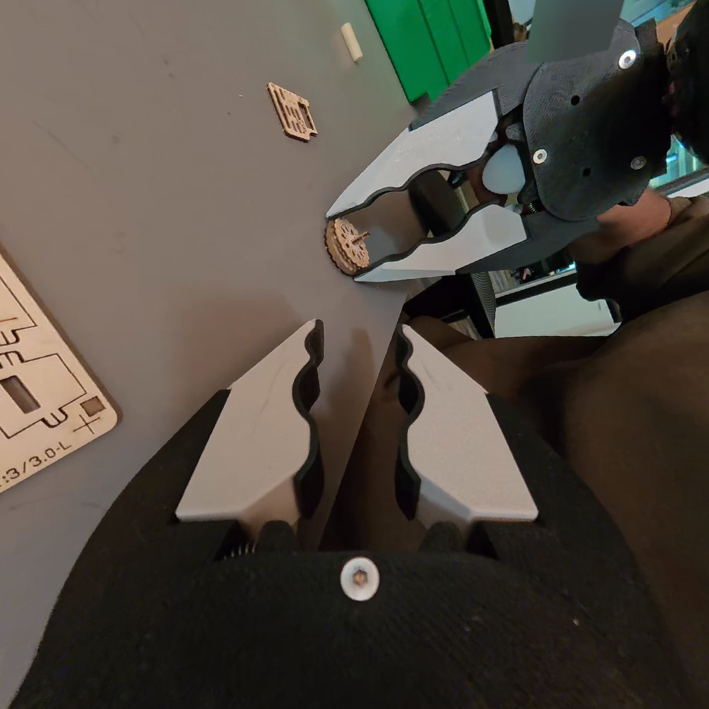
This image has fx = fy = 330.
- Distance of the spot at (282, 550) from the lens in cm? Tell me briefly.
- I'd estimate 5.7 centimetres.
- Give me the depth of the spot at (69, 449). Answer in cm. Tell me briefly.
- About 8.6 centimetres.
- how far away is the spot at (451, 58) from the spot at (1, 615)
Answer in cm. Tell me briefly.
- Just about 52.8 centimetres.
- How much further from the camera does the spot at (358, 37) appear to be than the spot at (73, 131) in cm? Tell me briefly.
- Looks like 21.8 centimetres.
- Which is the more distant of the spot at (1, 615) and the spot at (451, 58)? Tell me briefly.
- The spot at (451, 58) lies farther out.
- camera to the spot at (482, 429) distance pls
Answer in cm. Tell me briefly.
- About 8.1 centimetres.
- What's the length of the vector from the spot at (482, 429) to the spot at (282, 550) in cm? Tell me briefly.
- 5.3 centimetres
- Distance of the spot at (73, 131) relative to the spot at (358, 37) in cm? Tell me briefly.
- Approximately 33.8 centimetres.
